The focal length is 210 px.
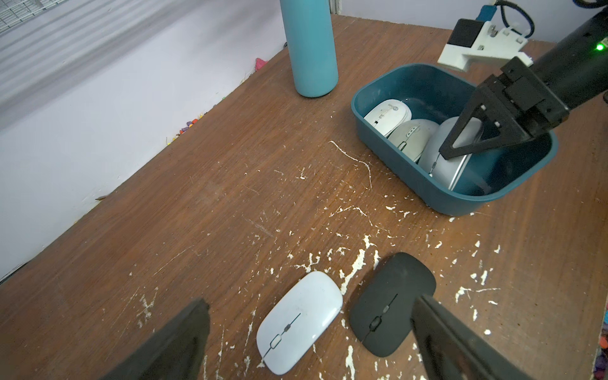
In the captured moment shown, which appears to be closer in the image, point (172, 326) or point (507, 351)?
point (172, 326)

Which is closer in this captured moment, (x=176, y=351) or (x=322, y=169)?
(x=176, y=351)

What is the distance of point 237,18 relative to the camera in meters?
0.523

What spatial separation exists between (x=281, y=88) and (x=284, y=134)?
0.497 feet

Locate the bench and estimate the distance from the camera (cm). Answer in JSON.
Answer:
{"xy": [230, 184], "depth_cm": 39.4}

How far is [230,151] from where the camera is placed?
0.440m

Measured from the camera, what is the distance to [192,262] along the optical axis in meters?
0.328

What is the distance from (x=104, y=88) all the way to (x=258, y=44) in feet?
1.202

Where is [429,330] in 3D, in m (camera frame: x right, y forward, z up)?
(0.045, 0.077, -0.048)

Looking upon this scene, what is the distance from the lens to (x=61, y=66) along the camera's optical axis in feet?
1.165

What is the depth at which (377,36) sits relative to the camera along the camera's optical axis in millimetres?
558

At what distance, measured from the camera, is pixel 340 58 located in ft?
1.761

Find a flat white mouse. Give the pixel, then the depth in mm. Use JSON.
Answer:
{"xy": [299, 320], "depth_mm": 241}

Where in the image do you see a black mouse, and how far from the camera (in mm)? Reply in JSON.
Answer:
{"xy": [391, 299], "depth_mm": 235}

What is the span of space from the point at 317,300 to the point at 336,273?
0.147 feet

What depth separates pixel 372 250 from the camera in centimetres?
28.6

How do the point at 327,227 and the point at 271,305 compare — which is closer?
the point at 271,305

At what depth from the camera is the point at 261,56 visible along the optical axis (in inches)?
23.94

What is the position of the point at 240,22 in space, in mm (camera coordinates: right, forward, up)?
(-163, 531, 384)

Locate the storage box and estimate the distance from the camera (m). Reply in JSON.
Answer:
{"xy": [427, 197], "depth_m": 0.282}

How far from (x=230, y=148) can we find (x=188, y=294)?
0.259 metres
